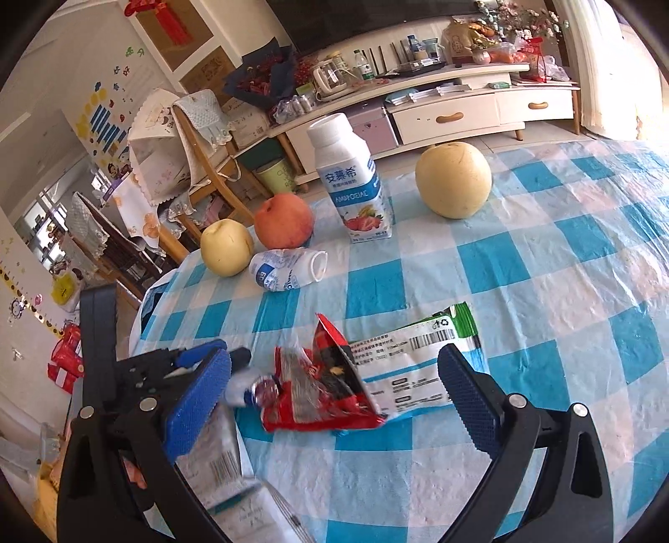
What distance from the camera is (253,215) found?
144.4 cm

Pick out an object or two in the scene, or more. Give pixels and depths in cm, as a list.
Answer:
- red apple (284, 222): 30.0 cm
- crushed white bottle (289, 272): 27.9 cm
- upright yogurt bottle (351, 184): 23.1 cm

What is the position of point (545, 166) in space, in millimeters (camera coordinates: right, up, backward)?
(274, 144, -231)

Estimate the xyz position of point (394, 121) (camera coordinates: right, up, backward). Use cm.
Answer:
(28.8, 76.4, -108.3)

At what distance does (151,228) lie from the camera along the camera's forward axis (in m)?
1.17

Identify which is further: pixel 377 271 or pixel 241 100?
pixel 241 100

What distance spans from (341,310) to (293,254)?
0.10 m

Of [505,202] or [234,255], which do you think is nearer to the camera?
[505,202]

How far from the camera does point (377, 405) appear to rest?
0.15m

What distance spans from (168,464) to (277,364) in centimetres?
17.8

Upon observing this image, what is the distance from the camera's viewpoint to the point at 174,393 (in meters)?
0.07

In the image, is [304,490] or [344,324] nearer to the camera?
[304,490]

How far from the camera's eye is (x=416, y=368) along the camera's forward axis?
0.15m

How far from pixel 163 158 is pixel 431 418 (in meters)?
1.63

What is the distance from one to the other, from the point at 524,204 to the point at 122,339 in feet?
8.37

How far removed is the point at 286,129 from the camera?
117.6cm

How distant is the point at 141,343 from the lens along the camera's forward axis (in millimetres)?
366

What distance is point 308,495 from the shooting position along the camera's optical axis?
0.14 m
